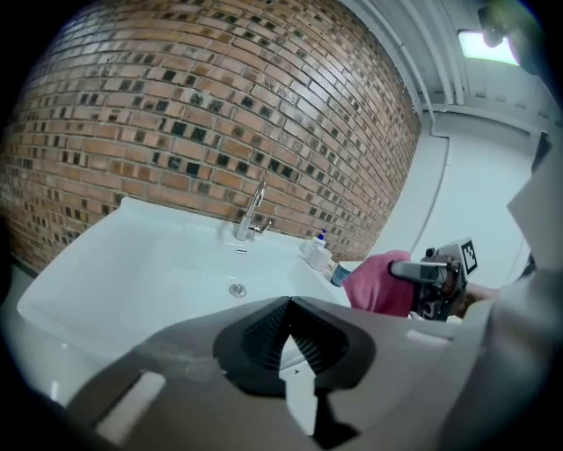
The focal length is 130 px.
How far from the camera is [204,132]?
0.369 meters

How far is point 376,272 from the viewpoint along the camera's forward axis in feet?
0.639

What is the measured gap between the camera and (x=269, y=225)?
64.7 centimetres

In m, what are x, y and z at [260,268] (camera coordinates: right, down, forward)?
(-0.094, 0.167, 0.528)

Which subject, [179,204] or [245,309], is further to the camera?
[179,204]

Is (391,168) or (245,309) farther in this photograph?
(391,168)

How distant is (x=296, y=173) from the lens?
0.585 metres

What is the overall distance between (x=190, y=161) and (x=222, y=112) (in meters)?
0.211

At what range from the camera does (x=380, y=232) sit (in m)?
1.134

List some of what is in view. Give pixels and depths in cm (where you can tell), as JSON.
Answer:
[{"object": "brick wall", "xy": [175, 114]}, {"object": "white sink", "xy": [133, 264]}, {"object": "drain", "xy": [237, 289], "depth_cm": 43.8}, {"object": "faucet", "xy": [249, 215], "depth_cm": 51.0}, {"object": "pink cloth", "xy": [378, 284], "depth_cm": 18.9}]

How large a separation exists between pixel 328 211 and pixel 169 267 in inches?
30.96

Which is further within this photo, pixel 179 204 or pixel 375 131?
pixel 375 131

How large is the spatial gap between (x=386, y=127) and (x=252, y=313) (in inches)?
48.15

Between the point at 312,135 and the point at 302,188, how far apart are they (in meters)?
0.259

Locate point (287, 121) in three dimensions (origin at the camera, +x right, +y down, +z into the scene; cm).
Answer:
(1.4, -43.6, 46.4)

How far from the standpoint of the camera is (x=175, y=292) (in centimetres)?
31.5

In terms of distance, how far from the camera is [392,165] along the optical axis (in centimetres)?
83.3

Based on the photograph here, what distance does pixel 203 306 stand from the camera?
1.093ft
